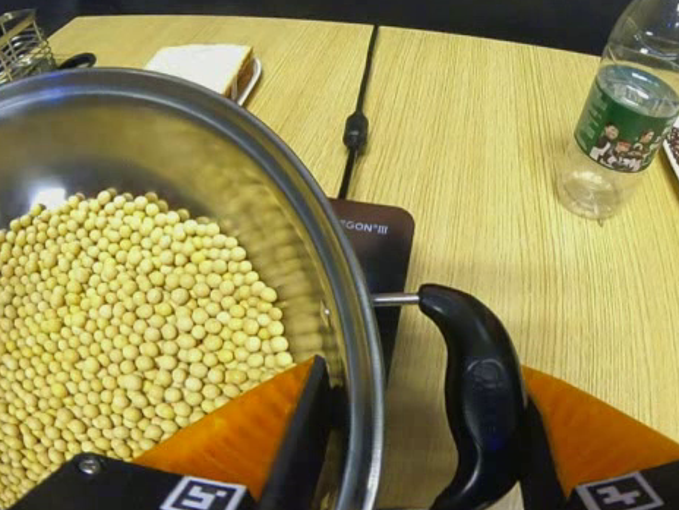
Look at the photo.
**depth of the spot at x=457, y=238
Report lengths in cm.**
32.5 centimetres.

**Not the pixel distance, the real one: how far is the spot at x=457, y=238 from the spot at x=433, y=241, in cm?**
1.7 centimetres.

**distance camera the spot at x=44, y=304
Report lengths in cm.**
22.0 centimetres.

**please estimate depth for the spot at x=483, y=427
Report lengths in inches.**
4.6 inches.

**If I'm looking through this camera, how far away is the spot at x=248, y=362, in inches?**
8.0 inches.

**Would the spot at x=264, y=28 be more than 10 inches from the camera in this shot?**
Yes.

